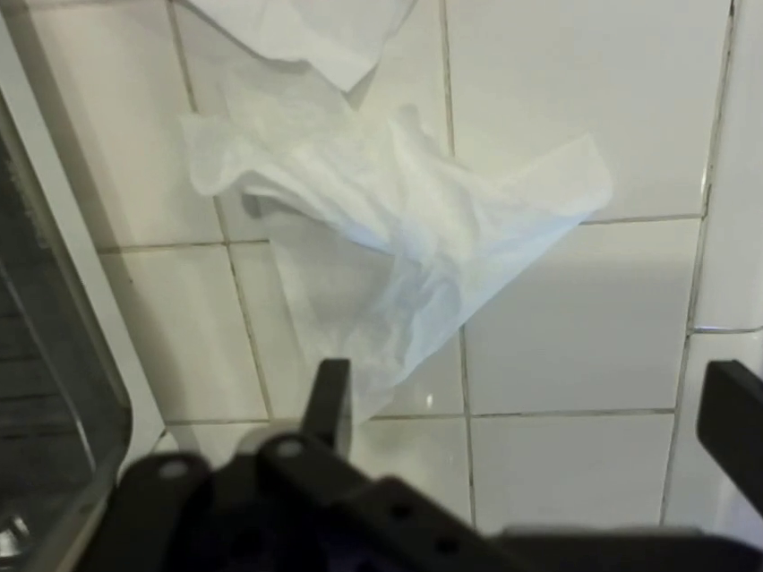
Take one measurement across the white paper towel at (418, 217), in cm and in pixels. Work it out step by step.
Actual size ≈ 14.4 cm
Opposite edges: (285, 72), (491, 296)
Apparent size = sqrt((491 - 285)^2 + (296 - 72)^2) = 304 px
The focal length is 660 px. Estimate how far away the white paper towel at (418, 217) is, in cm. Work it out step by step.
Depth = focal length * actual size / apparent size = 660 * 14.4 / 304 = 31.3 cm
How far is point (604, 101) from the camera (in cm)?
29.3
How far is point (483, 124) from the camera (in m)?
0.303
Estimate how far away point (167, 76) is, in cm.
28.8
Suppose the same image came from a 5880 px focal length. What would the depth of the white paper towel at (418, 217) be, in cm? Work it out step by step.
Depth = focal length * actual size / apparent size = 5880 * 14.4 / 304 = 278.5 cm
